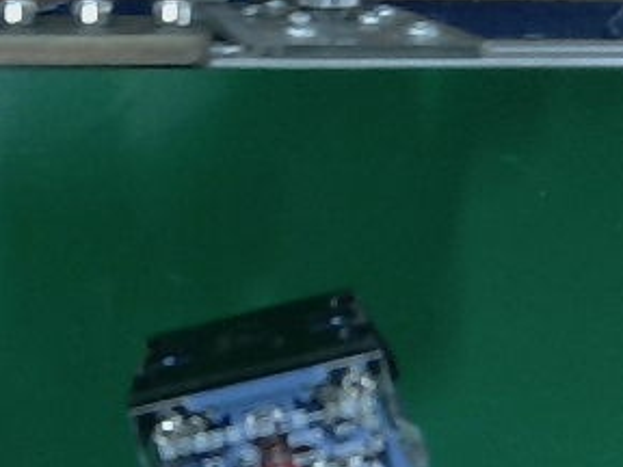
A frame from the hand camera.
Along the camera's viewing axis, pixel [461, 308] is 21cm out.
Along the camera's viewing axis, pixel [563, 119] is 20cm out.
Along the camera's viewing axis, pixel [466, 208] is 20cm out.
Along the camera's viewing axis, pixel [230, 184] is 19cm out.
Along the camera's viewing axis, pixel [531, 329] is 21cm out.
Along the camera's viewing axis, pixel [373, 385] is 14cm out.
